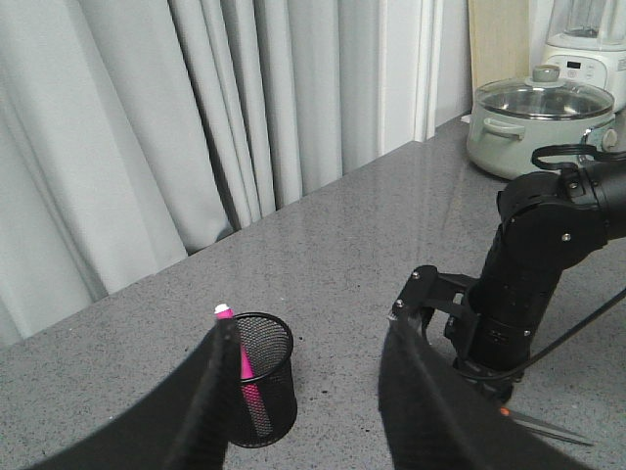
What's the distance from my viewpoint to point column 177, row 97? 27 inches.
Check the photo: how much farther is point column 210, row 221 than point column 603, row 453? 15 inches.
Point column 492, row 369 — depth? 16 inches.
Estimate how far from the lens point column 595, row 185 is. 13 inches.
